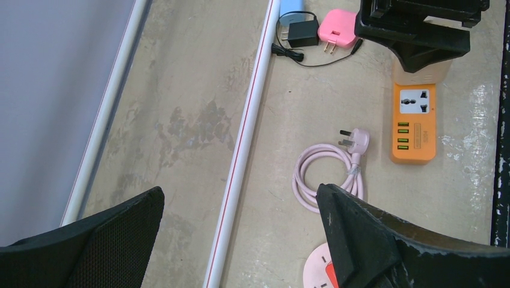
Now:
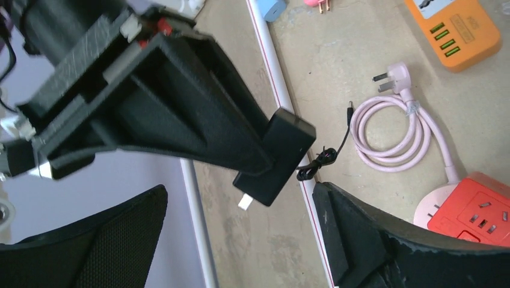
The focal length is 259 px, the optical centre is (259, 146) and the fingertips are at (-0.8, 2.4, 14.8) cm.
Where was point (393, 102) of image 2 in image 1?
[342, 158]
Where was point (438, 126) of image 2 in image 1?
[363, 194]
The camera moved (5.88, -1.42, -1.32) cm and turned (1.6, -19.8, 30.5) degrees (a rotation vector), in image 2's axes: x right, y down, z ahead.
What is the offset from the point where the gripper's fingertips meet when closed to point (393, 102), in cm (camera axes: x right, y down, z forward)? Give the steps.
Same point in image 1: (342, 158)
Lens distortion: small
Without the rotation = (342, 158) rotated by (-1.6, 19.8, -30.5) degrees = (448, 89)
Shift in x = 448 - 393 = 55 px
Pixels from centre = 448 - 259 = 189 px
Depth = (focal length * move right - pixels from centre * move ahead) / shift = (259 * 5.88 - 189 * (-1.32)) / 55 = (1522.92 - (-249.48)) / 55 = 1772.4 / 55 = 32.2 cm
Right of the camera: about 16.9 cm
Down from the camera: about -5.4 cm
From the fingertips = (right, down, depth) - fingertips = (16.9, -5.4, 32.2) - (-0.8, 2.4, 14.8) = (17.7, -7.8, 17.4) cm
If I closed now, would that point be between the fingertips? no
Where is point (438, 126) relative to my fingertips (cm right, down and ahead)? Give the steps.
Same point in image 1: (363, 194)
Lens distortion: small
Without the rotation = (363, 194) rotated by (-1.6, 19.8, -30.5) degrees = (502, 112)
Shift in x = 502 - 438 = 64 px
Pixels from centre = 502 - 259 = 243 px
Depth = (focal length * move right - pixels from centre * move ahead) / shift = (259 * 5.88 - 243 * (-1.32)) / 64 = (1522.92 - (-320.76)) / 64 = 1843.68 / 64 = 28.8 cm
Right of the camera: about 20.2 cm
Down from the camera: about -2.3 cm
From the fingertips = (right, down, depth) - fingertips = (20.2, -2.3, 28.8) - (-0.8, 2.4, 14.8) = (21.0, -4.7, 14.0) cm
If I closed now, would that point be between the fingertips? no
